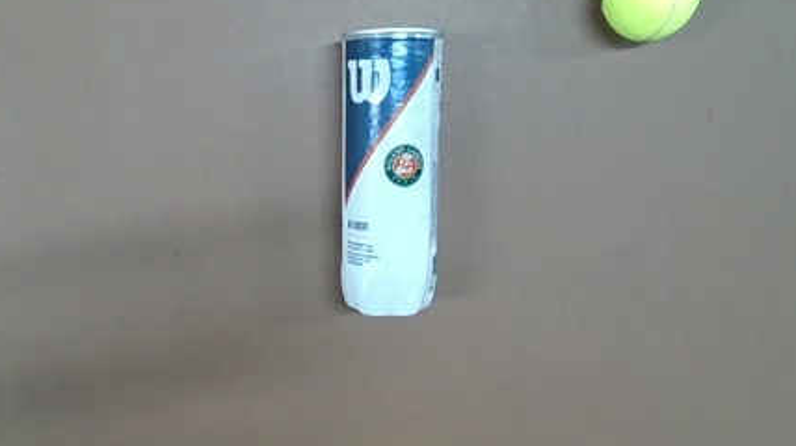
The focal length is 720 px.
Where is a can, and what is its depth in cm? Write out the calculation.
Location: (391, 80)
Edge pixels: (390, 315), (392, 29)
Span in pixels = sqrt((392 - 390)^2 + (315 - 29)^2) = 286 px
Real span: about 20.8 cm
Depth = focal length * real span / span in pixels = 720 * 20.8 / 286 = 52.4 cm
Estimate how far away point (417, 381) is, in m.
0.636
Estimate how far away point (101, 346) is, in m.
0.628
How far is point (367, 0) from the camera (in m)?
0.554
